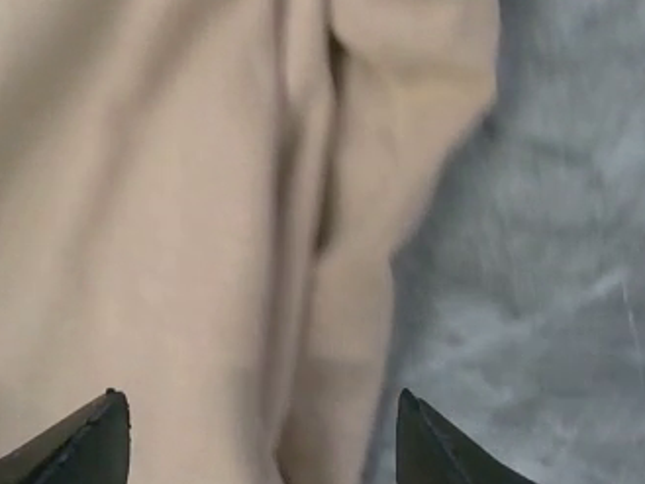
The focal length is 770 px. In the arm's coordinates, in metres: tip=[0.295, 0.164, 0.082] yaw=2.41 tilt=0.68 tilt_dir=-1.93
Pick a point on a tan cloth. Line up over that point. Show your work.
Tan cloth: pixel (20, 132)
Going straight down, the gripper lands at: (333, 333)
Error right in the image ≈ -0.079 m
Error up in the image ≈ 0.053 m
Image right, in the arm's axes = (cos(yaw), sin(yaw)) = (cos(2.41), sin(2.41)) = (-0.744, 0.668)
Image up, in the arm's axes = (-sin(yaw), cos(yaw)) = (-0.668, -0.744)
Move = error right × image right + error up × image up = -0.079 × (-0.744, 0.668) + 0.053 × (-0.668, -0.744) = (0.023, -0.092) m
Goal = tip + move = (0.295, 0.164) + (0.023, -0.092) = (0.318, 0.072) m
Distance to move = √(0.023² + (-0.092)²) = 0.095 m
Lined up already (within 0.02 m)? 0.095 ≥ 0.02, so no
